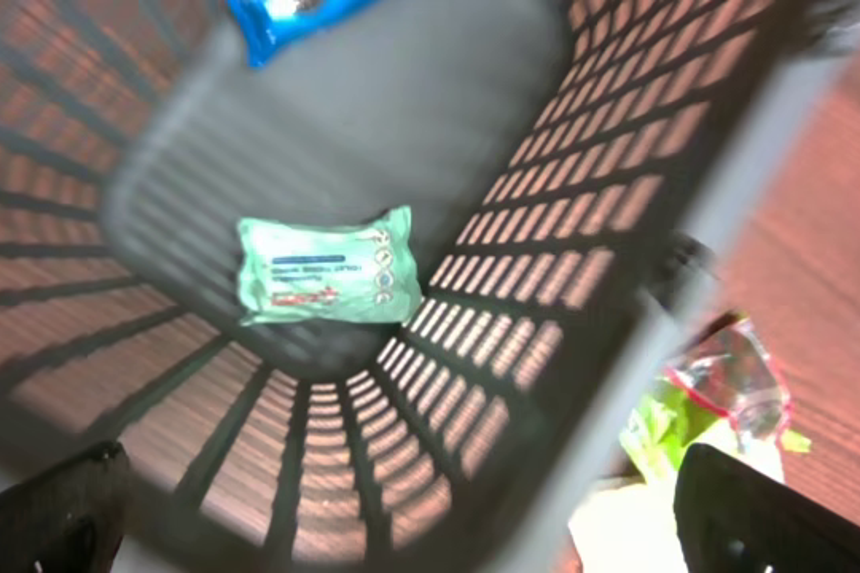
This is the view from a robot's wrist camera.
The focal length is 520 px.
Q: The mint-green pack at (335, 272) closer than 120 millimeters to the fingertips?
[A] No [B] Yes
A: A
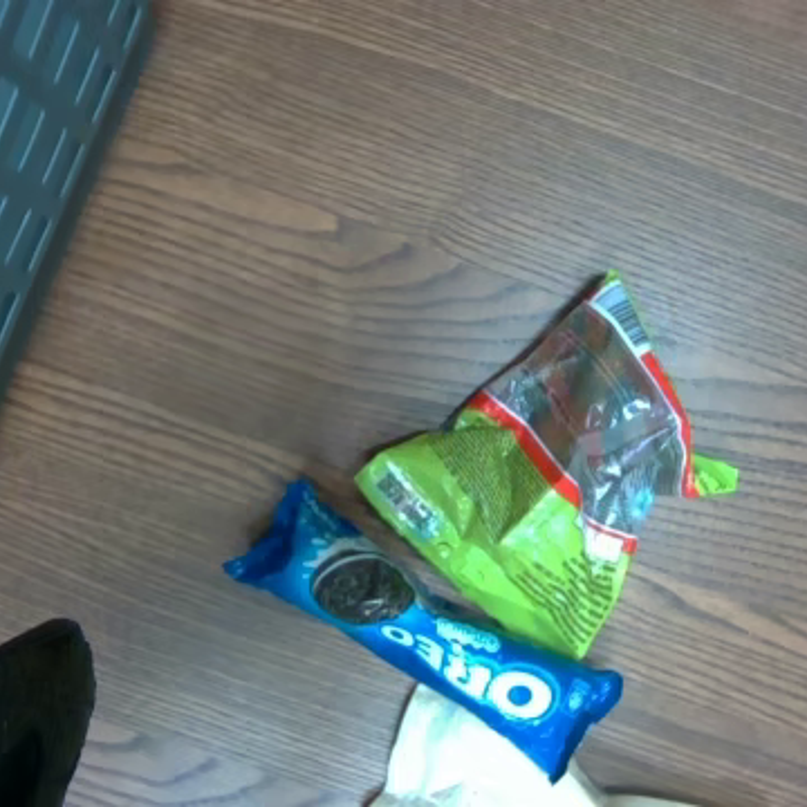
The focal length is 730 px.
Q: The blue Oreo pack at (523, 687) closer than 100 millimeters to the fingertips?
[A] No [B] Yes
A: A
